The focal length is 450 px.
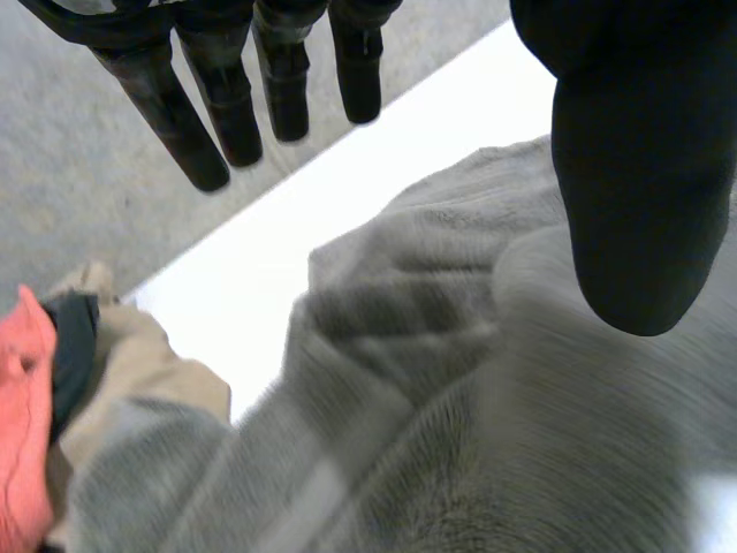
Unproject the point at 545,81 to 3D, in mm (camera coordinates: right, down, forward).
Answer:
(194, -220, 496)

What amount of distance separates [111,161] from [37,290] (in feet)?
0.661

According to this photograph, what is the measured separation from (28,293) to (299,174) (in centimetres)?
36.3

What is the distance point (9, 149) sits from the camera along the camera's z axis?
541mm

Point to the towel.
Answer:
(461, 403)

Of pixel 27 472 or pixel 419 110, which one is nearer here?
pixel 27 472

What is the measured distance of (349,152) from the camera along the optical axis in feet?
2.060

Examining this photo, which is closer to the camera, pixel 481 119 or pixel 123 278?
pixel 481 119

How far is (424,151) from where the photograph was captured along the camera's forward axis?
1.674 ft

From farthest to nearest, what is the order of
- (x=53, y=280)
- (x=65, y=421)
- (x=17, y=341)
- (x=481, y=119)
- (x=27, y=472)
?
(x=53, y=280) > (x=481, y=119) > (x=17, y=341) > (x=65, y=421) > (x=27, y=472)

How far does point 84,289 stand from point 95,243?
0.479 ft

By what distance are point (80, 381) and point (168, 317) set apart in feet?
0.594

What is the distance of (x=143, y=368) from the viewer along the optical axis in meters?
0.324

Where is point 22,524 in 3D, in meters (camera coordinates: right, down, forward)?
(-0.178, 0.126, 0.231)

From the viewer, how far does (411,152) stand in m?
0.527

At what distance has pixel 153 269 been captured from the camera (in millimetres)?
658

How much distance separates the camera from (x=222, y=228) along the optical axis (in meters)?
0.642

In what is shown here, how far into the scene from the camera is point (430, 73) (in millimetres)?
733
